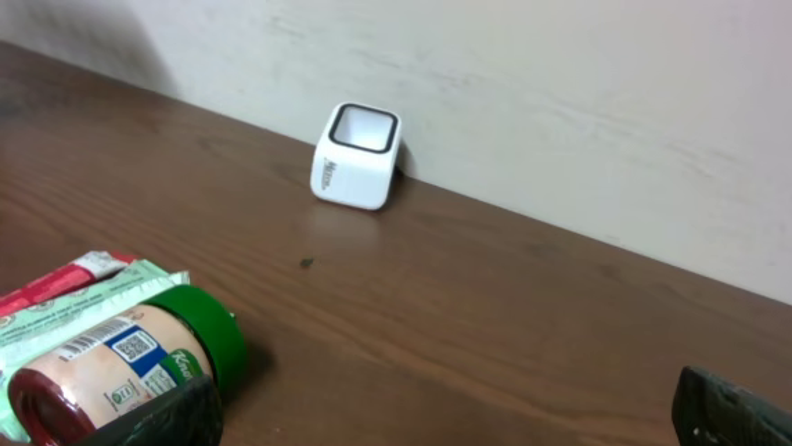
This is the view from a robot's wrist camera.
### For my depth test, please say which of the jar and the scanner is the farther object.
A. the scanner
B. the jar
A

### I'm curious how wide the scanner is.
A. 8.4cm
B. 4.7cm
A

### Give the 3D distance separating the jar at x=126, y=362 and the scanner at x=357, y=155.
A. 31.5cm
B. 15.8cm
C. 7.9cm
A

